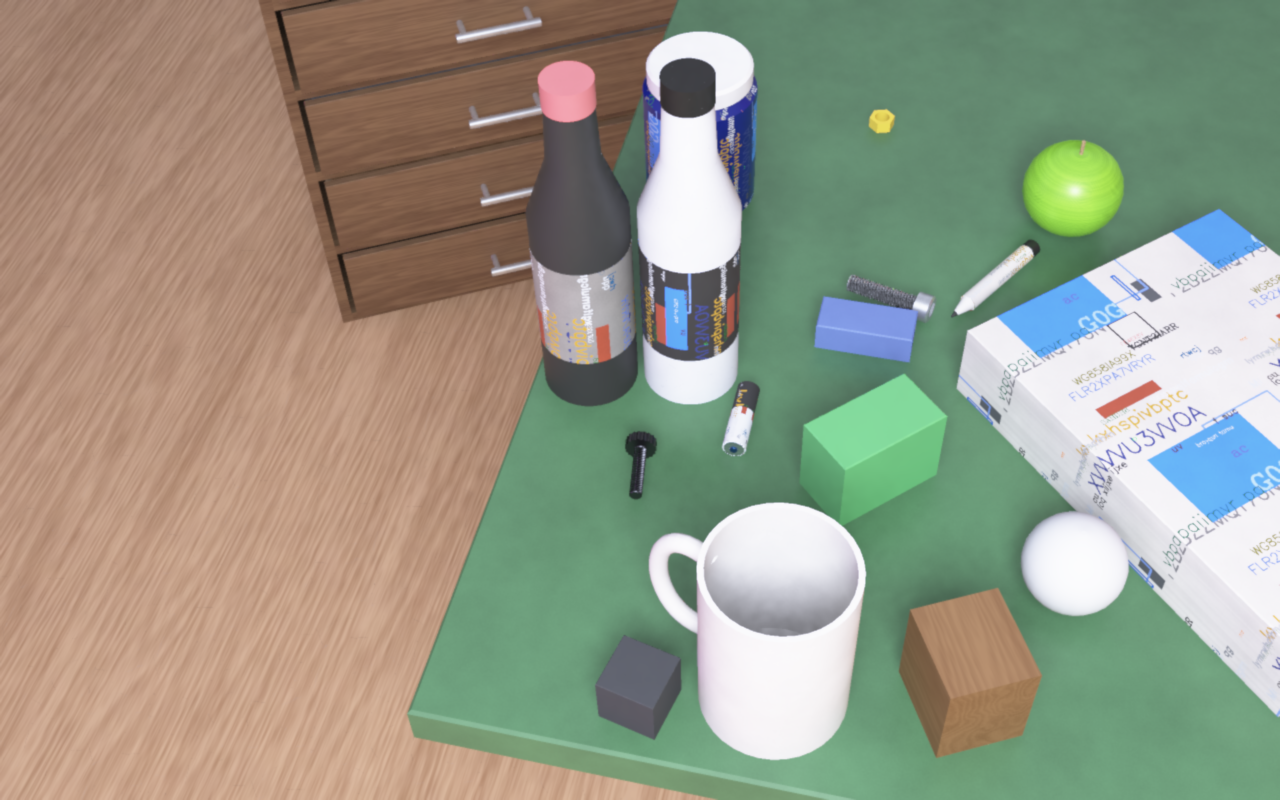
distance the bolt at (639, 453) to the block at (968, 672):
251 mm.
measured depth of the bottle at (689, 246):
844 mm.
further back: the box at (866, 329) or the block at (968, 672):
The box.
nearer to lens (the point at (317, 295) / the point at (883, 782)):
The point at (883, 782).
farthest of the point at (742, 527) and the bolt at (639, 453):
The bolt at (639, 453).
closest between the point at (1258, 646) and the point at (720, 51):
The point at (1258, 646).
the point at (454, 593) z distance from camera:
860 mm.
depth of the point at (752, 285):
1013 mm.
